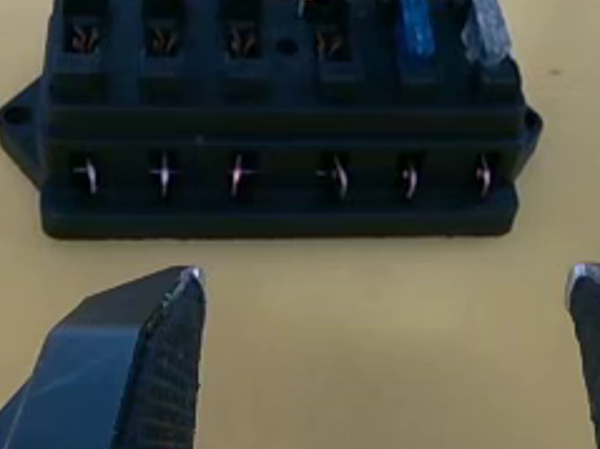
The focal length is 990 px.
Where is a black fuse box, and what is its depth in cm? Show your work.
Position in the image: (224, 111)
Edge pixels: (6, 104), (525, 104)
Size in pixels = 525 - 6 = 519 px
Physical size ≈ 10.6 cm
Distance = focal length × physical size / size in pixels = 990 × 10.6 / 519 = 20.2 cm
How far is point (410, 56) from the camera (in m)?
0.188
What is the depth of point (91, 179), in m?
0.189
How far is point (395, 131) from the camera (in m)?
0.189
